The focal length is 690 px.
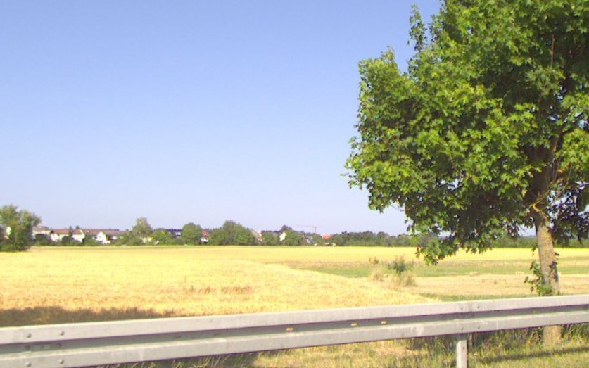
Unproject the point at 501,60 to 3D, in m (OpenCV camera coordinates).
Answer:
(3.04, -1.72, 10.13)

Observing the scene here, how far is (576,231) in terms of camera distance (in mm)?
14255

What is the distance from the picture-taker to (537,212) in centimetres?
1202

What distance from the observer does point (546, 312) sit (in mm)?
7337

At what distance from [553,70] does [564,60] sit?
0.66 metres

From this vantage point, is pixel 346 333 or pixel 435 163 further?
pixel 435 163

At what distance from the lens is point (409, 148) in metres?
11.1

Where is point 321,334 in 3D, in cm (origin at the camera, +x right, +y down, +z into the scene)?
(24, 126, 599)

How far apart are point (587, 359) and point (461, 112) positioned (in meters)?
4.34

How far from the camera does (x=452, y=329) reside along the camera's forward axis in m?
6.79

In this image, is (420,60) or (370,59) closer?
(420,60)

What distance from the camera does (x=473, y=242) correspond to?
10778mm

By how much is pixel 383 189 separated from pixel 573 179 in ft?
11.3

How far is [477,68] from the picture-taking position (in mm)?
10317

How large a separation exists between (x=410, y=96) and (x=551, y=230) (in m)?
5.44

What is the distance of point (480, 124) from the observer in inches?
407

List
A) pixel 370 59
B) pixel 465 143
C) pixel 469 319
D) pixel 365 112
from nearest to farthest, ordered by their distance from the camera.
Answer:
pixel 469 319
pixel 465 143
pixel 370 59
pixel 365 112

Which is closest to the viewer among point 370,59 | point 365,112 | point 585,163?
point 585,163

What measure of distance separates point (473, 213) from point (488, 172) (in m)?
0.77

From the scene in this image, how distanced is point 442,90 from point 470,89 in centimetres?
42

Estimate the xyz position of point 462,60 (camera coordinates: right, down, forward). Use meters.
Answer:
(2.54, -1.78, 10.40)

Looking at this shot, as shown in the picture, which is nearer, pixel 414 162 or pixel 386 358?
pixel 414 162

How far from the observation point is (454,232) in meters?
11.0
